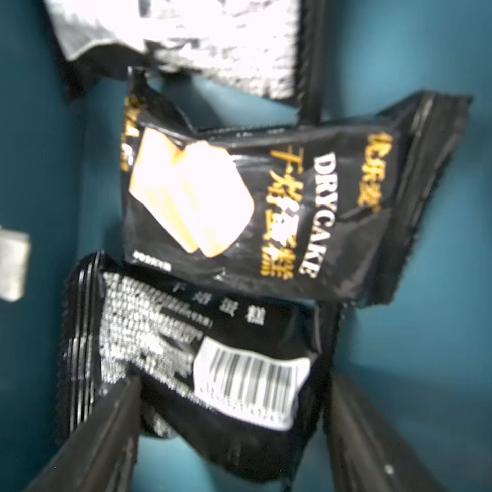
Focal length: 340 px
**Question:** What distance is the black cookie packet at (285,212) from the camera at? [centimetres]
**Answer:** about 8.2 centimetres

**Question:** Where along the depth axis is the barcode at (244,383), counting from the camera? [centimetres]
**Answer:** about 8.4 centimetres

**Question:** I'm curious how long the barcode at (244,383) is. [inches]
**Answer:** about 1.0 inches

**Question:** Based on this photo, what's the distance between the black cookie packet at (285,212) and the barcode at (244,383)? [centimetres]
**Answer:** about 4.1 centimetres

